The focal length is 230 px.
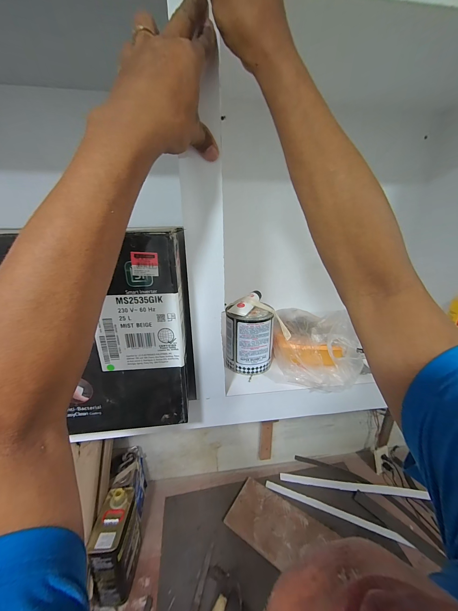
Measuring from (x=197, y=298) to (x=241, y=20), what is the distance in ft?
0.96

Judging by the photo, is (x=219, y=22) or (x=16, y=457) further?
(x=219, y=22)

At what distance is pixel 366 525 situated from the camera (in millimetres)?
809

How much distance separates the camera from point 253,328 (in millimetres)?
446

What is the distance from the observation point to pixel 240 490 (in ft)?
3.18

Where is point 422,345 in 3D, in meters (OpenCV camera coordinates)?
(0.162, 0.034, 0.190)

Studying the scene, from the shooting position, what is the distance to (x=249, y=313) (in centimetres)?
46.1

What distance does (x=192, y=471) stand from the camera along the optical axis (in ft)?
3.42

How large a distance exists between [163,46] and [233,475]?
132.3 cm

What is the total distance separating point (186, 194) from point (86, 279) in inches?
7.38

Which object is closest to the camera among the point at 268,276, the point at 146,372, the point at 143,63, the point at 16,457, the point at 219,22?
the point at 16,457

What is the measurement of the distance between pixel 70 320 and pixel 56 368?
0.04 metres

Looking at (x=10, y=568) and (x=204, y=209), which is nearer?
(x=10, y=568)

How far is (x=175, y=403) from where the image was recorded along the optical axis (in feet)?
1.14

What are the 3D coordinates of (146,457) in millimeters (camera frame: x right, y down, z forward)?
(-357, 656, 978)

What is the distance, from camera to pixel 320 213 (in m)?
0.23

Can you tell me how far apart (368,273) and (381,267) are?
0.01 metres

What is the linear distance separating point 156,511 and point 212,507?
0.23 meters

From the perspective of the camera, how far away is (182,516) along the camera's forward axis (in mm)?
881

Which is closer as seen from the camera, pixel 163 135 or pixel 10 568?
pixel 10 568

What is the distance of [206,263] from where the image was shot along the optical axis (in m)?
0.33

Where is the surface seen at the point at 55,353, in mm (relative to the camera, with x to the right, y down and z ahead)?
(-124, 34, 161)

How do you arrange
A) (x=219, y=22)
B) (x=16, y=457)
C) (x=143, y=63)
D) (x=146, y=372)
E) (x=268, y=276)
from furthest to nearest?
(x=268, y=276)
(x=146, y=372)
(x=219, y=22)
(x=143, y=63)
(x=16, y=457)
